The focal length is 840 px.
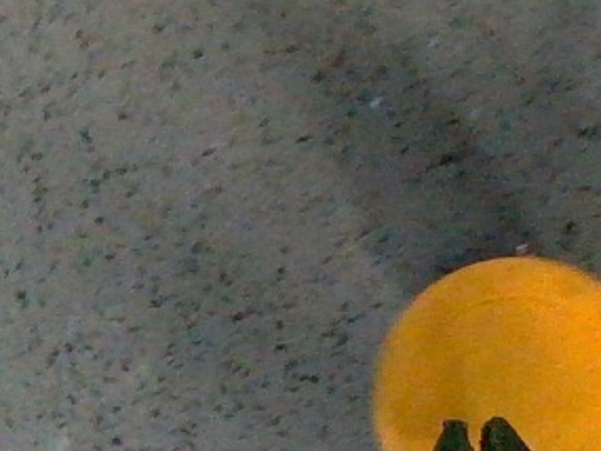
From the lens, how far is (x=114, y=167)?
0.675 ft

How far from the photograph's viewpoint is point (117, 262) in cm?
20.4

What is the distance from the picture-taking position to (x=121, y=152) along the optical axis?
206 mm

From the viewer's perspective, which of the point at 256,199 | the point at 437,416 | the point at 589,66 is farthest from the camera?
the point at 256,199

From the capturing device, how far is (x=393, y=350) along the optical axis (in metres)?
0.116

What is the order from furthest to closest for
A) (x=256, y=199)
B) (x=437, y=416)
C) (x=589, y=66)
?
(x=256, y=199), (x=589, y=66), (x=437, y=416)

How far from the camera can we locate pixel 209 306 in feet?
0.644

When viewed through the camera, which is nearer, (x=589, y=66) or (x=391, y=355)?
(x=391, y=355)

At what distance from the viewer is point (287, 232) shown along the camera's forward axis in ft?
0.632

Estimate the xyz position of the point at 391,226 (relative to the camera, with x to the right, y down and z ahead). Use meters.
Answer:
(0.020, 0.000, 0.184)

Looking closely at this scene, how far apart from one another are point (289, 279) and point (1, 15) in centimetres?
9.8

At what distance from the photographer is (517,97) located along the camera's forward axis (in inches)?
7.03

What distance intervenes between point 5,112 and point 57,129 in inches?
0.58

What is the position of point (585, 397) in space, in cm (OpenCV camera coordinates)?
(3.6, 2.2, 10.1)

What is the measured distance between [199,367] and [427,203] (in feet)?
0.211

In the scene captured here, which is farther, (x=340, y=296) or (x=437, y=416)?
(x=340, y=296)

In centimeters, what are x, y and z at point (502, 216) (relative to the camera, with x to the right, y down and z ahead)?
(4.3, -0.2, 17.7)

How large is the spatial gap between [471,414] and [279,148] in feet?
0.338

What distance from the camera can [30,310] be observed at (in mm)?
209

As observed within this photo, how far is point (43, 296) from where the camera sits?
0.208 m

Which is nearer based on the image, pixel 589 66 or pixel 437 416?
pixel 437 416

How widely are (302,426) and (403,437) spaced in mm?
81

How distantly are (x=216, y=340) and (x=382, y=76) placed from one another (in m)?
0.071
